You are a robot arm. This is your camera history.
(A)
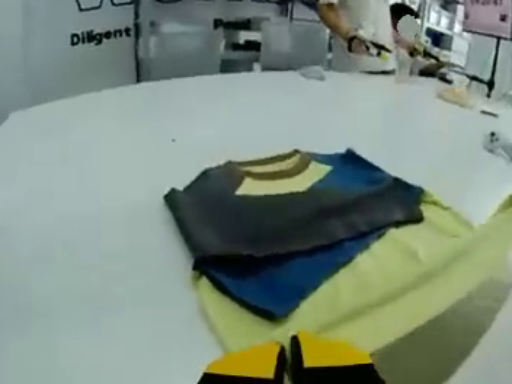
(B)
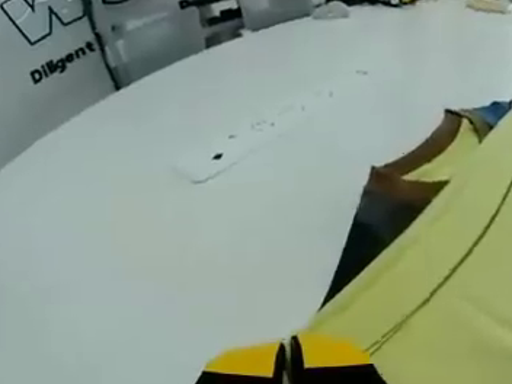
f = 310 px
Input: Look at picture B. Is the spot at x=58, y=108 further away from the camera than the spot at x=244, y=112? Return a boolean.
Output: true
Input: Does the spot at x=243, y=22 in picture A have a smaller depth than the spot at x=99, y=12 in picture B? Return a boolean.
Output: false
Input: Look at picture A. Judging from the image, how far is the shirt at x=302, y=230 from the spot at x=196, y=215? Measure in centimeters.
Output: 11.4
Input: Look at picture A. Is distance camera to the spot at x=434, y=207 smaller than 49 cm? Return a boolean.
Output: true
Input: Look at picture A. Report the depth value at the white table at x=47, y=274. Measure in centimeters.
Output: 26.1
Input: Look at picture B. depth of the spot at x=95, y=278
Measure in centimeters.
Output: 19.9
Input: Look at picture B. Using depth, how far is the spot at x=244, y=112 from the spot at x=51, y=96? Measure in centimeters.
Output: 224.3
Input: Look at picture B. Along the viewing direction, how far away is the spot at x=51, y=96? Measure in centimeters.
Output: 187.3
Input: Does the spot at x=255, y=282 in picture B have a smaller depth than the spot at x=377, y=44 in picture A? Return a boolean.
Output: true
